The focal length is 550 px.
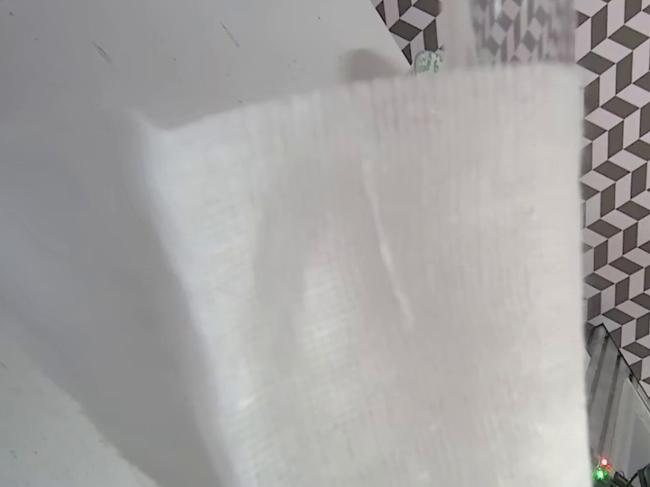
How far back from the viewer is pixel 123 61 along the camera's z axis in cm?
33.7

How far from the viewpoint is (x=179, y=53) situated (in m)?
0.367

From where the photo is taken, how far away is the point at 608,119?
1.754 feet

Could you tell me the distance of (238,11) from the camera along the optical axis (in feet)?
1.390

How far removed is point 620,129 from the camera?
0.531 m

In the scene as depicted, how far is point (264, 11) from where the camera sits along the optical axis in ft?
1.467

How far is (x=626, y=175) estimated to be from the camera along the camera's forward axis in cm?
54.1

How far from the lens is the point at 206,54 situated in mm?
383
